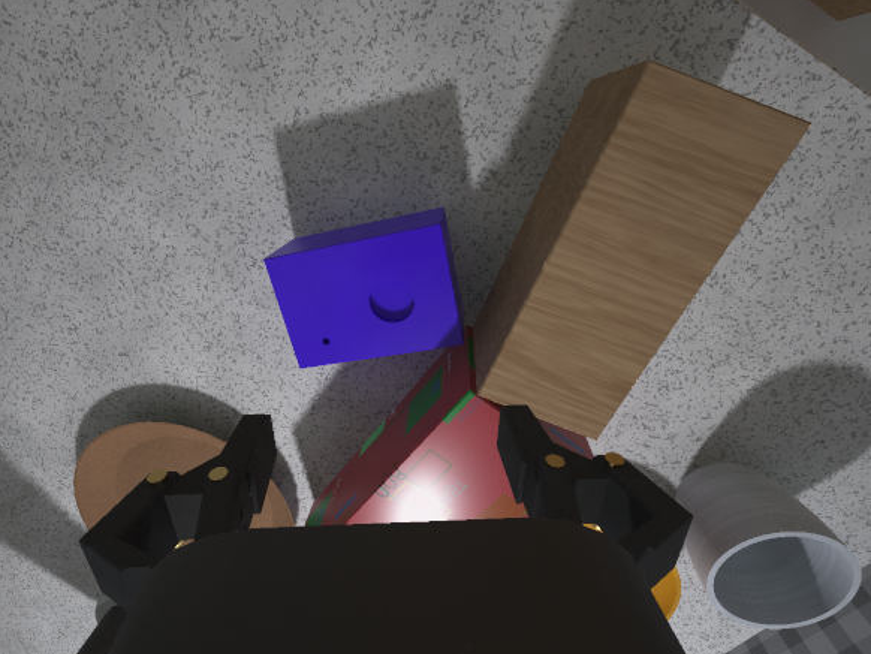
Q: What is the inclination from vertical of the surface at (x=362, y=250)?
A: 90°
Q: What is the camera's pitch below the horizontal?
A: 66°
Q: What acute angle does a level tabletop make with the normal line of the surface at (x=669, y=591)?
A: 31°
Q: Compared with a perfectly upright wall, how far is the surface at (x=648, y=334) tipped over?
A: 90°
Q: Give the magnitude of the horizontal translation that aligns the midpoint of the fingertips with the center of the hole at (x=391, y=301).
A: 1.3 cm
